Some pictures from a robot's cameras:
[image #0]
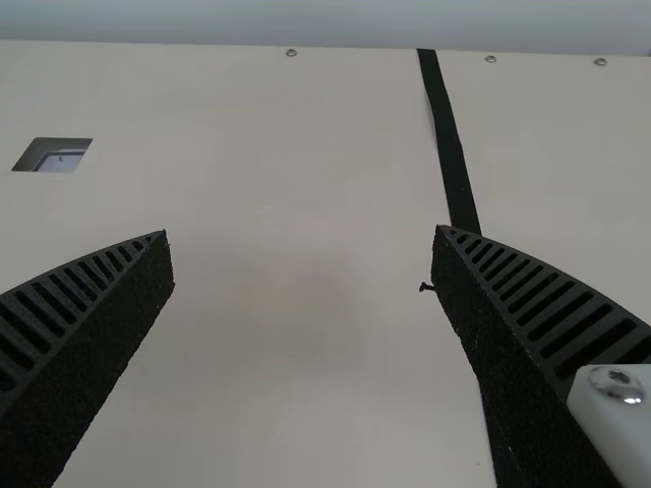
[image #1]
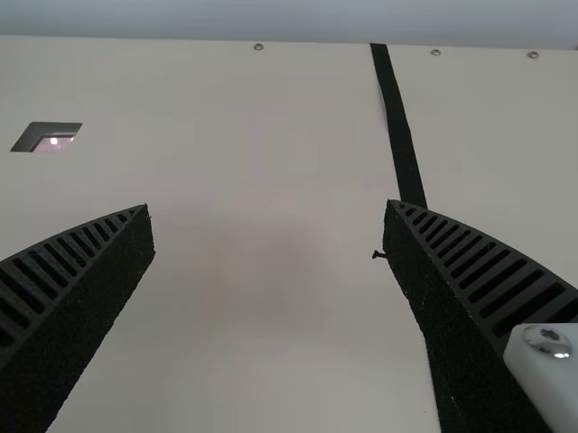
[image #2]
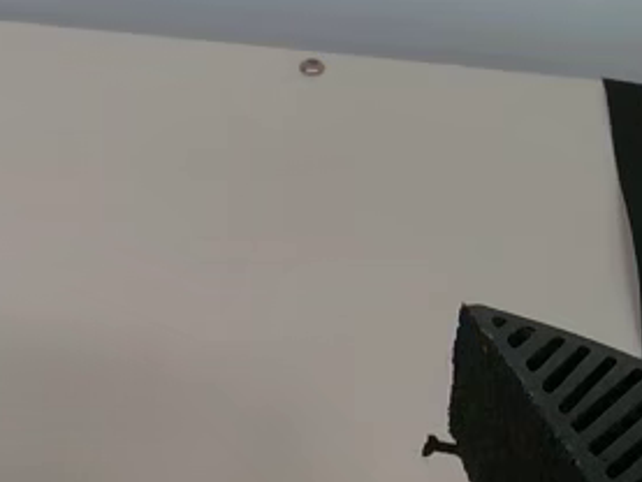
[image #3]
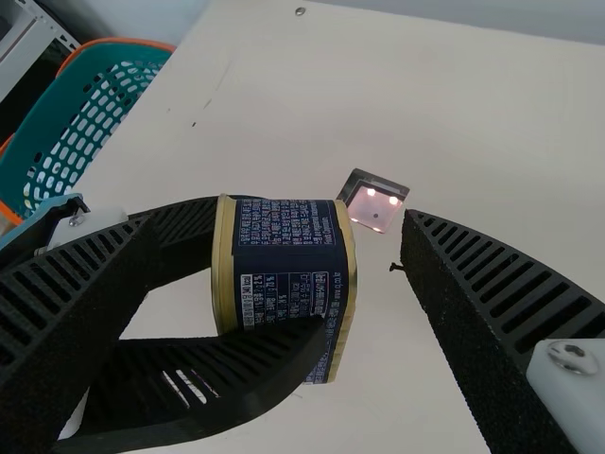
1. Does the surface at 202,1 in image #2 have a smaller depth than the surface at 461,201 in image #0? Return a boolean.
False
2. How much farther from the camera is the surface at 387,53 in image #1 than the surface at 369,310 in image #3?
0.184 meters
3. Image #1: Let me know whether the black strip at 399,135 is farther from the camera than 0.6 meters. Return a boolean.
False
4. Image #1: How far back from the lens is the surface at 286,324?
0.277 meters
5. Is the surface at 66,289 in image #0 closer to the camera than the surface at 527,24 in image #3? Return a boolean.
True
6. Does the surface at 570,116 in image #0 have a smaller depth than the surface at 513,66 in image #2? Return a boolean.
True
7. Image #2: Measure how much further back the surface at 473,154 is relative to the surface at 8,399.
0.136 meters
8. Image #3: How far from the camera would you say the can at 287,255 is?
0.128 meters
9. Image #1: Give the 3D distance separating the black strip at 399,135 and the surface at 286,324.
0.255 meters
